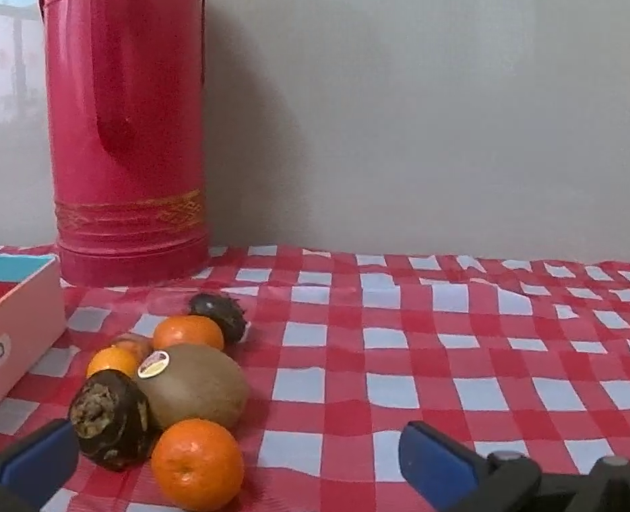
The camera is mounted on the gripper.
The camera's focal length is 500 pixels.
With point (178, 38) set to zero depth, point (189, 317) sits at -10.0 cm.
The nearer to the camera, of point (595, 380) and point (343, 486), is point (343, 486).
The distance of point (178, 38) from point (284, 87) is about 15.1 cm.
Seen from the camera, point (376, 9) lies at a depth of 49.2 cm.
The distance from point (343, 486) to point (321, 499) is 1.4 cm.
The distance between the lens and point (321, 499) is 20.2 cm.
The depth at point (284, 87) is 51.9 cm.
